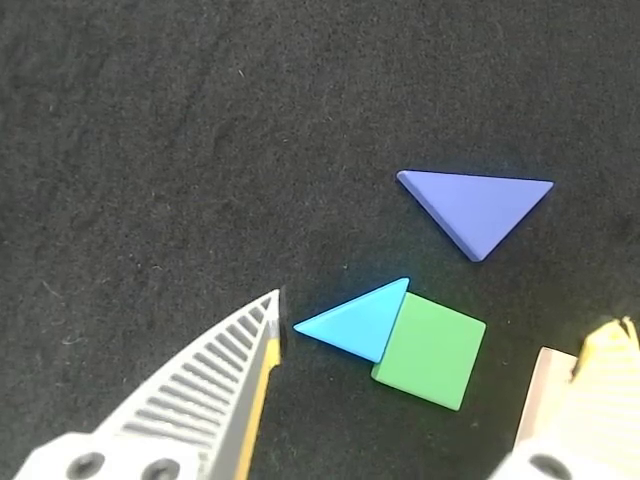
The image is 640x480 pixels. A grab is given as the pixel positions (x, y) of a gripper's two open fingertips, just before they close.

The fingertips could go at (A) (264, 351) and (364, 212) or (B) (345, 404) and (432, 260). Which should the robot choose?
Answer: B

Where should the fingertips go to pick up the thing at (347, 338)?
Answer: [[354, 403], [427, 261]]

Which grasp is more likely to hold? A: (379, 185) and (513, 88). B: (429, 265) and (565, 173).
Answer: B

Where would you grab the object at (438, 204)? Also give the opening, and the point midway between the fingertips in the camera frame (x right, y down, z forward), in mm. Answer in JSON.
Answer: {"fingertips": [[451, 132], [535, 250]], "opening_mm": 60, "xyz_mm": [75, -17, 186]}

